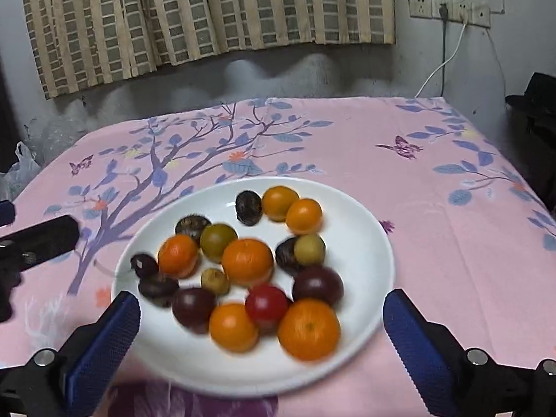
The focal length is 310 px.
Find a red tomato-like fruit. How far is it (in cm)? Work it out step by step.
Pixel: (267, 303)
Edges: (247, 293), (282, 317)
Span in the image = √((282 - 247)² + (317 - 293)²) = 42 px
Actual span ≈ 2.9 cm
Distance from the camera = focal length · actual span / span in the image = 310 · 2.9 / 42 = 21.4 cm
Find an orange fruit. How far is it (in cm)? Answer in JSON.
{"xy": [309, 332], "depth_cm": 18.8}
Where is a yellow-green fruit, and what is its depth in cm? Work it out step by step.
Pixel: (309, 249)
Edges: (294, 249), (325, 249)
Span in the image = 325 - 294 = 31 px
Actual span ≈ 2.6 cm
Distance from the camera = focal length · actual span / span in the image = 310 · 2.6 / 31 = 26.0 cm
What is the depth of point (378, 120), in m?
0.52
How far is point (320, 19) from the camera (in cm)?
75.7
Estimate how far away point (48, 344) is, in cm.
23.8
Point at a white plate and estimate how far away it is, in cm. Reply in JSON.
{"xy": [190, 361], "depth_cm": 21.6}
